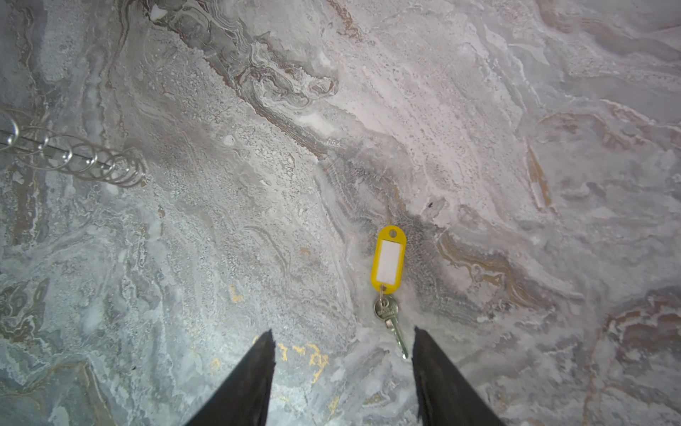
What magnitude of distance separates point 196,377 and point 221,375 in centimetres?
1.9

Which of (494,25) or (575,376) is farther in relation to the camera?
(494,25)

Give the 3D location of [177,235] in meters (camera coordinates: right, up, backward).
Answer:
(-0.140, -0.022, -0.203)

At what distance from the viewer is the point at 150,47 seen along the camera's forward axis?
0.825ft

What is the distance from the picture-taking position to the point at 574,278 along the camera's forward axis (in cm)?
17.2

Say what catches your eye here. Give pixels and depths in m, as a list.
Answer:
- keys [388, 258]: 0.183 m

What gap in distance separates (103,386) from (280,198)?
0.610 ft

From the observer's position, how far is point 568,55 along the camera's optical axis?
21.2 cm

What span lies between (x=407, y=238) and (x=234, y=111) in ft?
0.624

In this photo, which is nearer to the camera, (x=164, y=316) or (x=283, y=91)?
(x=164, y=316)

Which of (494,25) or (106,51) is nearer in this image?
(494,25)

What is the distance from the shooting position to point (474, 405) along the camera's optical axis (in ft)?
0.198

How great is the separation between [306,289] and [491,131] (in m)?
0.195

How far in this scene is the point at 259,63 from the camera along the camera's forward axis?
236 mm

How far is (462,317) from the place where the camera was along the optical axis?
0.565 ft

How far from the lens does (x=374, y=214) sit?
19.4 cm

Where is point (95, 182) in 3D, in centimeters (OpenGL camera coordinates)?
(-22.7, 2.2, -22.0)

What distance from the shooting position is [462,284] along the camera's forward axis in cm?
17.7
